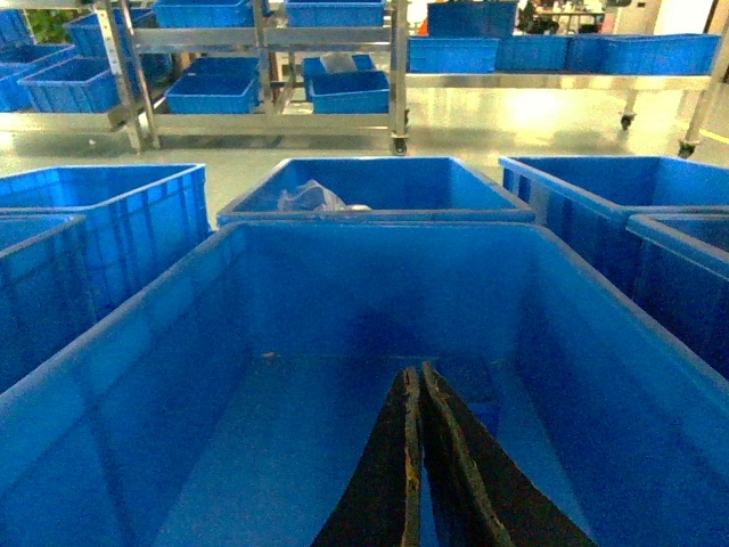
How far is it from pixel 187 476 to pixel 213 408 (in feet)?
0.214

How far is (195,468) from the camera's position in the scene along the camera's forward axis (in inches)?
14.52

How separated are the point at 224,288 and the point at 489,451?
1.270 ft

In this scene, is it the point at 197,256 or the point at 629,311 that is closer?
the point at 629,311

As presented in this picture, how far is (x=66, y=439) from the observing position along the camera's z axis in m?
0.225

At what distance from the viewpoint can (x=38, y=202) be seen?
33.78 inches

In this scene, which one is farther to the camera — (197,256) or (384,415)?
(197,256)

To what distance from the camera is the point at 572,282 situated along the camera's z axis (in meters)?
0.355

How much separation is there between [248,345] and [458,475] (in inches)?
17.79

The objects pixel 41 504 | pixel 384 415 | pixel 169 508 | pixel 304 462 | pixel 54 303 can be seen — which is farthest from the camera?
pixel 54 303

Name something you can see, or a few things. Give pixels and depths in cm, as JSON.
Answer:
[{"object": "blue bin", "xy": [229, 244], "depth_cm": 44.1}]

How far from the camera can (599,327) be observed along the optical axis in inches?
12.10

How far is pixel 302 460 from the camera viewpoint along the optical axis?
1.258 feet

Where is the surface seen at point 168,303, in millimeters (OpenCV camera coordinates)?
(-145, 12, 323)

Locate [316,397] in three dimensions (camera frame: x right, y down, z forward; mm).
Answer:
(-58, 110, 457)

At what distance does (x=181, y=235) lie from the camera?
0.806 m

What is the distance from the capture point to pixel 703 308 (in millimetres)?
379

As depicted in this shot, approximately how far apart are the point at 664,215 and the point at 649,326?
28.1cm
